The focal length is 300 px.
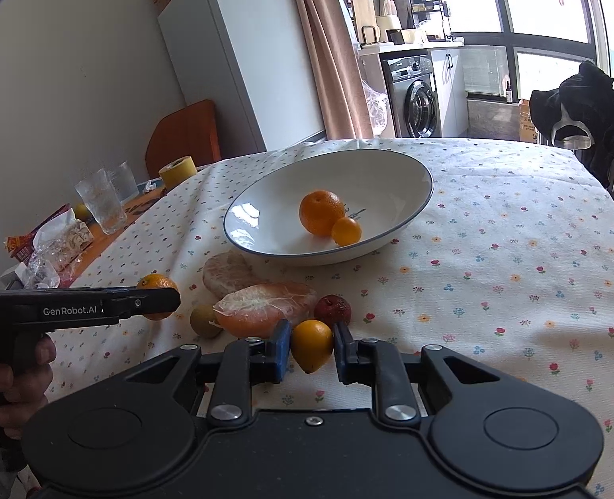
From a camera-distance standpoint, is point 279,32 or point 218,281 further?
point 279,32

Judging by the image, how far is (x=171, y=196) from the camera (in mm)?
512

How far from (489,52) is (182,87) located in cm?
242.7

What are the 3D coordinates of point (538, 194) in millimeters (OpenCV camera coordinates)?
(247, -60, 243)

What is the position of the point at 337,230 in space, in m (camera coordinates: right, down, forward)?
(0.025, -0.016, 0.247)

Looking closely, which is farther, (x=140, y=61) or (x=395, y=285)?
(x=140, y=61)

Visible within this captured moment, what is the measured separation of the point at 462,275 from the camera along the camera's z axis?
200 mm

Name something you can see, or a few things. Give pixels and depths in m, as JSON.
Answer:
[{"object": "greenish round fruit", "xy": [204, 319], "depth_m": 0.211}, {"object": "red fruit", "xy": [332, 308], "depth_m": 0.188}, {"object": "small yellow-orange kumquat", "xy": [311, 344], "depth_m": 0.118}]

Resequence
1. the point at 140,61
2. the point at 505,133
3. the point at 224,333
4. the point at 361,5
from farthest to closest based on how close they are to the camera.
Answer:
the point at 505,133
the point at 361,5
the point at 140,61
the point at 224,333

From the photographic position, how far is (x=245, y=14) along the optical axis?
2.662 ft

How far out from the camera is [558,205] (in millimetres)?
221

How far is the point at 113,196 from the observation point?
0.493m

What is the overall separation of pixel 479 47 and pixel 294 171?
2.676 meters

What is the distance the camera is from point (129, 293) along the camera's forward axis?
0.166 m

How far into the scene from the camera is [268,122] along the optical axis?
1035 mm

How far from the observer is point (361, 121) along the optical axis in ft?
4.120

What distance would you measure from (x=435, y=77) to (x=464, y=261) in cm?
207.6

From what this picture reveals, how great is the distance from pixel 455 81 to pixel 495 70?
1.577ft
